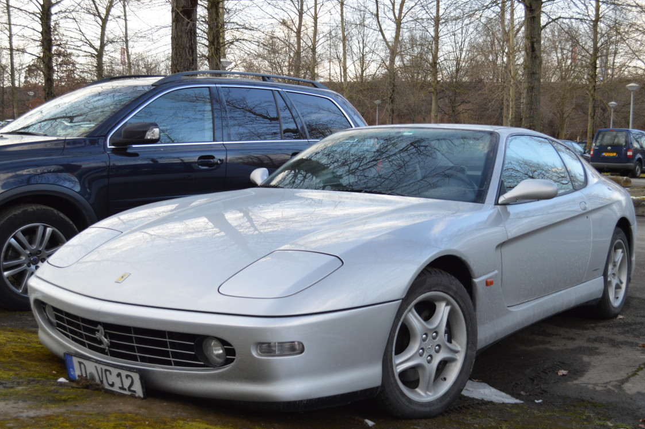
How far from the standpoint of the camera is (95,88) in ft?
19.3

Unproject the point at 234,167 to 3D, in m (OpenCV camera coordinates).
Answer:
(-0.76, -0.40, 5.68)

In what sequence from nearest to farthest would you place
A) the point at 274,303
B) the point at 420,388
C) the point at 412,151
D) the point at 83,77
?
the point at 274,303
the point at 420,388
the point at 412,151
the point at 83,77

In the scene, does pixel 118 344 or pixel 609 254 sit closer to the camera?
pixel 118 344

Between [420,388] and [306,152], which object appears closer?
[420,388]

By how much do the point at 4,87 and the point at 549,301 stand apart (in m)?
60.5

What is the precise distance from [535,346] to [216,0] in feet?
33.4

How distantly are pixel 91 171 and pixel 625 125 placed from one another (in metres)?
65.4

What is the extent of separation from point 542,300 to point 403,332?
54.2 inches

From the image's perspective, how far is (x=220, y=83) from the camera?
233 inches

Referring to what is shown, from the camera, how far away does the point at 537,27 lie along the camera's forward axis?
44.7 feet

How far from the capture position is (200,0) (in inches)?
499

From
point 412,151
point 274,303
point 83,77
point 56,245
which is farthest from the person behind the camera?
point 83,77

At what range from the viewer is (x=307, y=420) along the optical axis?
280cm

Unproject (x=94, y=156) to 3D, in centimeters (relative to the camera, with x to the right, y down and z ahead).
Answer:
(-174, -45, 501)

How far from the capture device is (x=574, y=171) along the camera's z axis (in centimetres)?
485

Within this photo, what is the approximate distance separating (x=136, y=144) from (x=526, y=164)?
2952 mm

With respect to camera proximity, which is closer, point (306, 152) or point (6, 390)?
point (6, 390)

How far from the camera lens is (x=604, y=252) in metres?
4.79

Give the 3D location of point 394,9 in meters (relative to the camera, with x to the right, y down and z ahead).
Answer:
(4.06, -11.60, 37.13)

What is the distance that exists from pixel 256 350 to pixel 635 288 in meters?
4.90

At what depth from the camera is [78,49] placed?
1936 centimetres

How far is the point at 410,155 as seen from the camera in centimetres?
402
